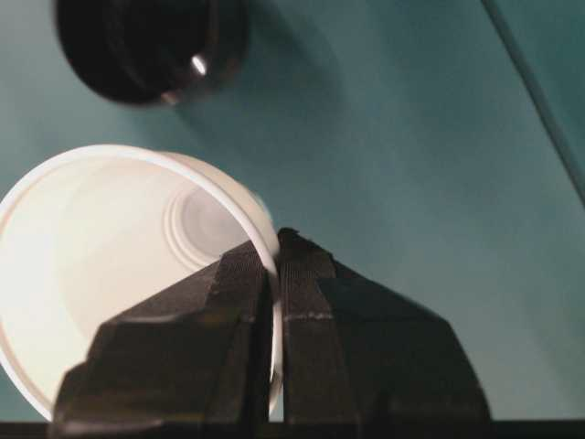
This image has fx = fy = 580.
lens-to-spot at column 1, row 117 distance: 0.33 metres.
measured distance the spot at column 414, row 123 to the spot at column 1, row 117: 0.23 metres.
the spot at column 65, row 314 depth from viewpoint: 0.15 metres.
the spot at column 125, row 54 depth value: 0.29 metres.
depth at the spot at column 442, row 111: 0.29 metres.
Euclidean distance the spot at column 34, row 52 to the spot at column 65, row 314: 0.22 metres.
